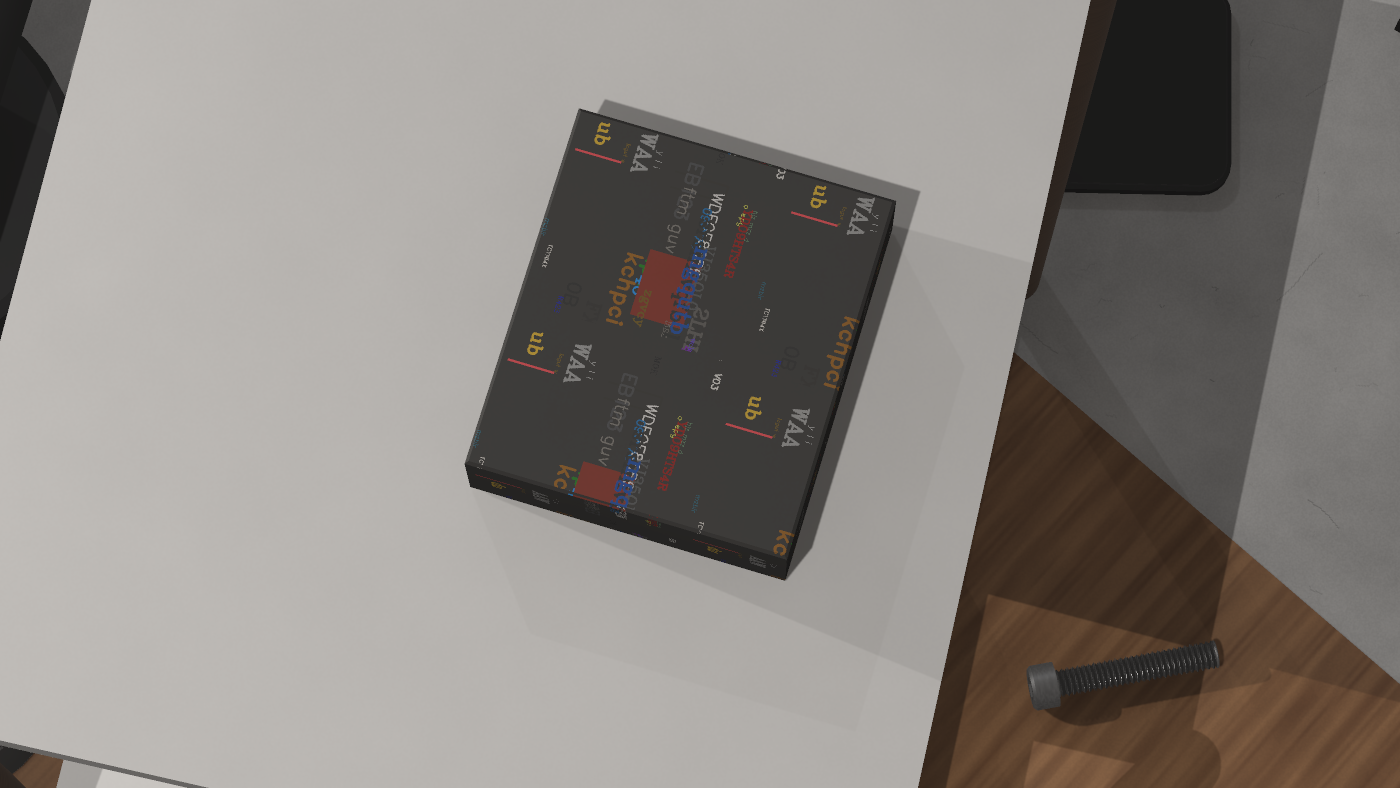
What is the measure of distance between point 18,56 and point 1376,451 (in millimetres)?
491

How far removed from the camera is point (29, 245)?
1.154 m

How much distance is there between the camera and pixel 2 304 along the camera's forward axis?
5.340 ft

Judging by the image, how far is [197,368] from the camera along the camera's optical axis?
114.7cm

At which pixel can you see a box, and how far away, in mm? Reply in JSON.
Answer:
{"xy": [680, 344], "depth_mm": 1119}

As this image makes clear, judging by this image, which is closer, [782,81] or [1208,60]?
[782,81]

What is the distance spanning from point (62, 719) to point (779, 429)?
184 millimetres

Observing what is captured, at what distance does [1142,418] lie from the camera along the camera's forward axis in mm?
1652

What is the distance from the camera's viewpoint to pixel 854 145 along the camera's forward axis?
1.159 meters

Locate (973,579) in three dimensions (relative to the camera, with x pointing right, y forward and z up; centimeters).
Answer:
(9.4, 163.9, -6.4)

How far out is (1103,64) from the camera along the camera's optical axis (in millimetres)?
1671

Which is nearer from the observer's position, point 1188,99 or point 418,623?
point 418,623

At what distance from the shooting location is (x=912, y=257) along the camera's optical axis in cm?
115.3

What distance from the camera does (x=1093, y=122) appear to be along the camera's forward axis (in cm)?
166.6

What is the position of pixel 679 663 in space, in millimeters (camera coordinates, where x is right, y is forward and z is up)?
(-5, 1131, -64)

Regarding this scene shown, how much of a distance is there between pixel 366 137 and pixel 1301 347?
578 millimetres

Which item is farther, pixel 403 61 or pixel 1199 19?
pixel 1199 19

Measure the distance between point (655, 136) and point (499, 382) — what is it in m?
0.070
